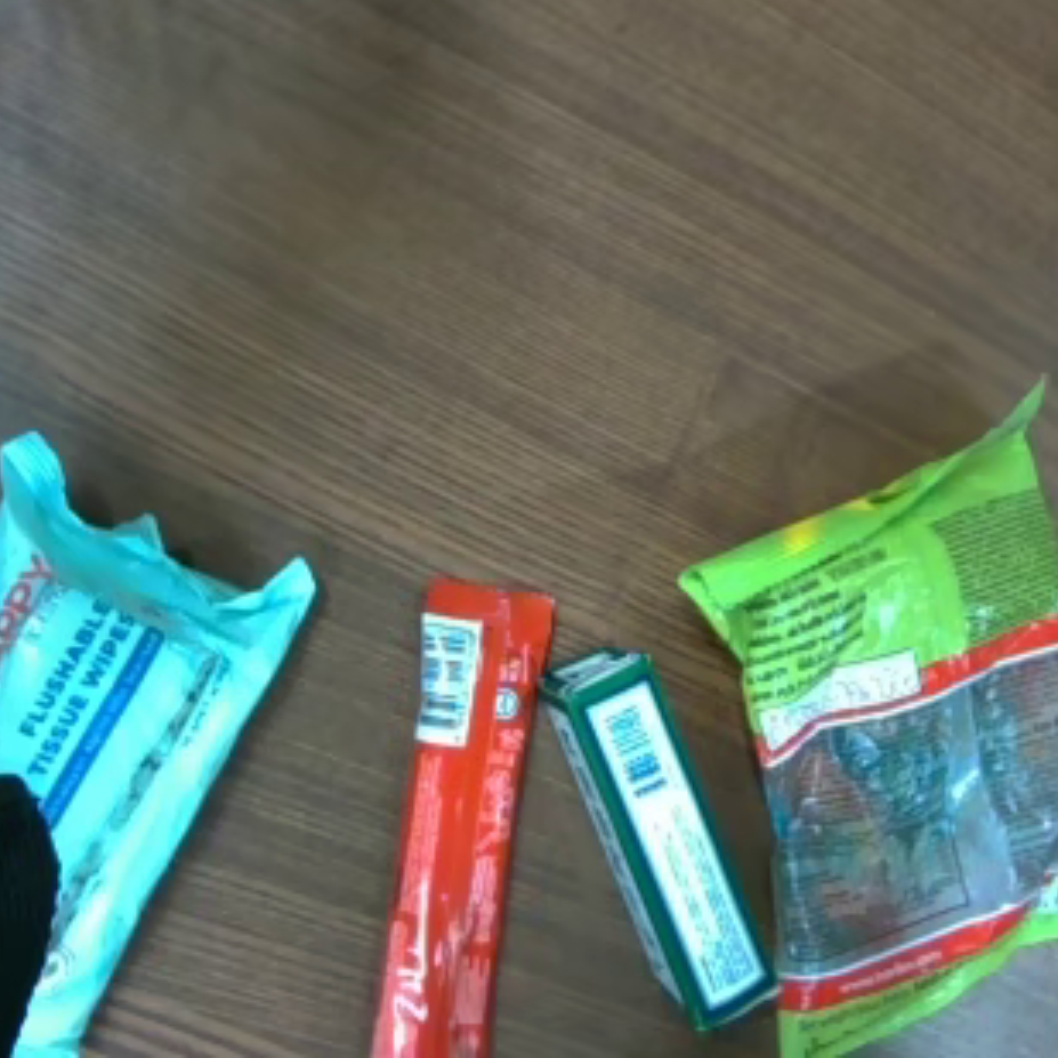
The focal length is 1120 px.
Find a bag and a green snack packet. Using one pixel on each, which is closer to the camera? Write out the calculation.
Bag: at (94, 686), depth: about 24.1 cm
Green snack packet: at (891, 614), depth: about 30.3 cm
Depths: 24.1 < 30.3
Closer to the camera: bag
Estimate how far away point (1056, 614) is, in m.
0.33
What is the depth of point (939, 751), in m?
0.31
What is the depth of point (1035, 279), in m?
0.38
